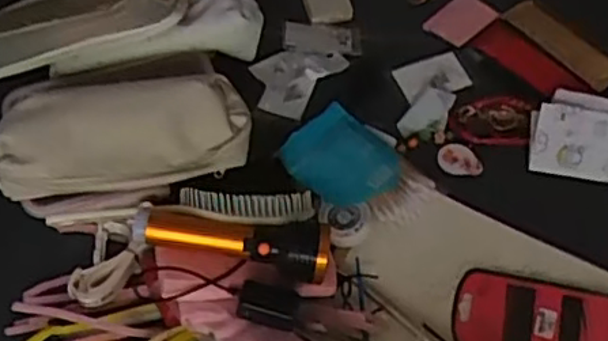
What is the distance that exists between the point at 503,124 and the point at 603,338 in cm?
23.6

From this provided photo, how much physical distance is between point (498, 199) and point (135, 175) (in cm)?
35.2

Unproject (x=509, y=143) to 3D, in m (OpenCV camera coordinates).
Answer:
(0.208, -0.027, 0.801)

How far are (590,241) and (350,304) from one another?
26.6cm

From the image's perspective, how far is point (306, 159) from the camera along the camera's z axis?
29.29 inches

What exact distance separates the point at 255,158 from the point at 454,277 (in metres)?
0.213

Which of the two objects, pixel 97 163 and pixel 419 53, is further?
pixel 419 53

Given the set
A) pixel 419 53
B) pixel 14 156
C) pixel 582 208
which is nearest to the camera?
pixel 14 156

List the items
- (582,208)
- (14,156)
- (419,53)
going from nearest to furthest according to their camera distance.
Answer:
(14,156)
(582,208)
(419,53)

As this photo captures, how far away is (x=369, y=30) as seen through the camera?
0.880 meters

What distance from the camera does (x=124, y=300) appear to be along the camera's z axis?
0.682 meters

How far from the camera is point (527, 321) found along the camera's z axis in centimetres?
68.8

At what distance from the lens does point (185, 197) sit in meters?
0.667

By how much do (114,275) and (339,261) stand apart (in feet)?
0.673

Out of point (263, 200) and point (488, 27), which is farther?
point (488, 27)

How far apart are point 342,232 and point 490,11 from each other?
1.145 ft

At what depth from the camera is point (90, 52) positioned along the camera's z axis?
2.483ft

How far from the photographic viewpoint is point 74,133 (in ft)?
2.179

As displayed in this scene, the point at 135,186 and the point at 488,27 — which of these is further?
the point at 488,27

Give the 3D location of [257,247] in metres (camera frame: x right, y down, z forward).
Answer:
(-0.038, 0.064, 0.637)

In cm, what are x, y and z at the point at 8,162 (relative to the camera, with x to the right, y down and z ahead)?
(-25.0, -0.7, 64.7)

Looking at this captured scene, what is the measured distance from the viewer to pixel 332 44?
84.7cm

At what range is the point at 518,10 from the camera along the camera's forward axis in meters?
0.892
